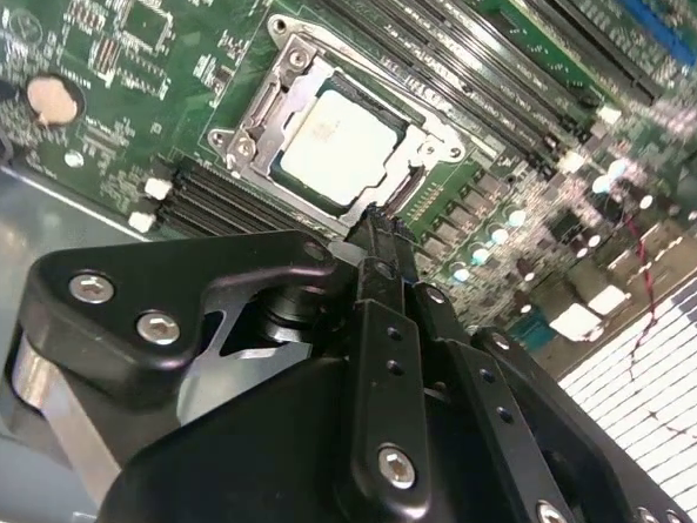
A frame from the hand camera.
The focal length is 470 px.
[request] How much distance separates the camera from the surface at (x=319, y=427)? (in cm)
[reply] Somewhere near 7.1 cm.
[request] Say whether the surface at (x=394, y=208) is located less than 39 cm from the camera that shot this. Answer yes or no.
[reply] Yes.
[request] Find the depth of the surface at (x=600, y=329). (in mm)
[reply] I'd say 238 mm.
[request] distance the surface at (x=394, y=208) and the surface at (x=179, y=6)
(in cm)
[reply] I'd say 12.4 cm.
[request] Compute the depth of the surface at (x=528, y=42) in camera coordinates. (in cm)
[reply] I'd estimate 18.9 cm.
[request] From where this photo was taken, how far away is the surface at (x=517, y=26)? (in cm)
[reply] The surface at (x=517, y=26) sits about 18.5 cm away.
